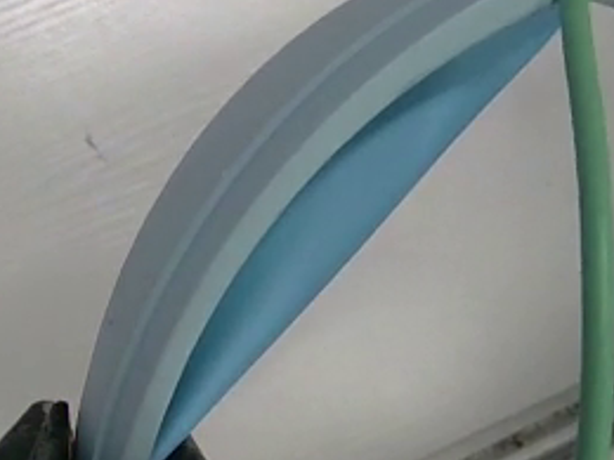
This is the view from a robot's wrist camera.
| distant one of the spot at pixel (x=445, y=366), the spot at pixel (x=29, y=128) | The spot at pixel (x=445, y=366) |
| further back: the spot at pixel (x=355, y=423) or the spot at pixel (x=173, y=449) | The spot at pixel (x=355, y=423) |
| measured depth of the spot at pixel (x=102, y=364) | 5 inches |
